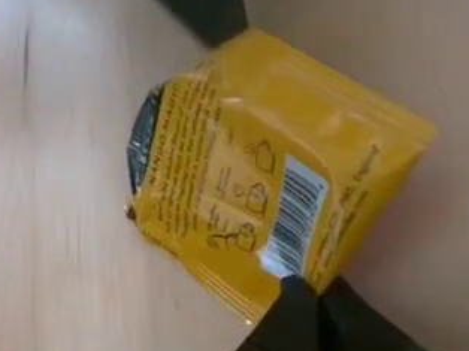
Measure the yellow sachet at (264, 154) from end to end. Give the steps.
Actual size: about 5.6 cm
Edges: (186, 266), (326, 67)
Size in pixels = sqrt((326 - 186)^2 + (266 - 67)^2) = 243 px
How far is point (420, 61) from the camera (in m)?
0.10
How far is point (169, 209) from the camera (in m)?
0.12
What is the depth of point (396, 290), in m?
0.10
